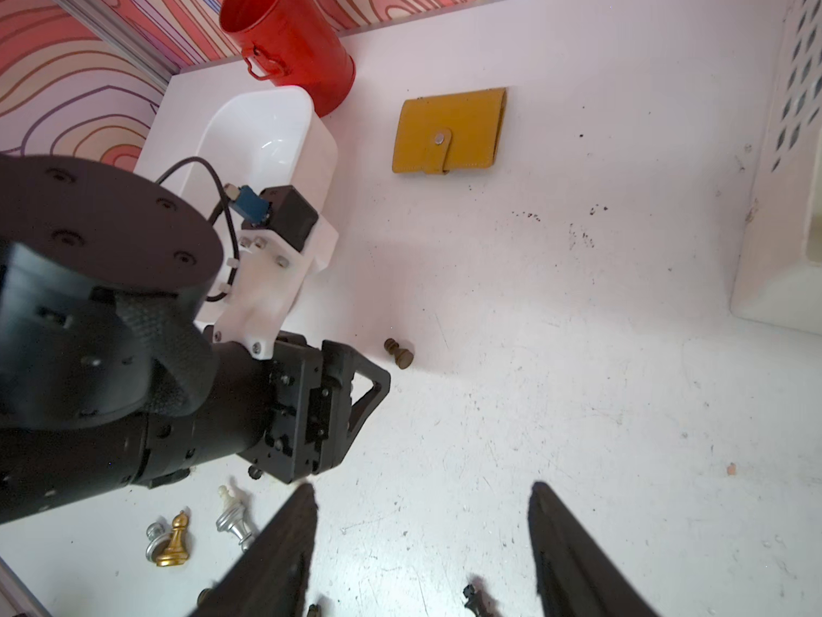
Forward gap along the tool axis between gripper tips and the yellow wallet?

30.8 cm.

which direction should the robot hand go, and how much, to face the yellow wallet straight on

Right 1.9 cm, then up 5.9 cm.

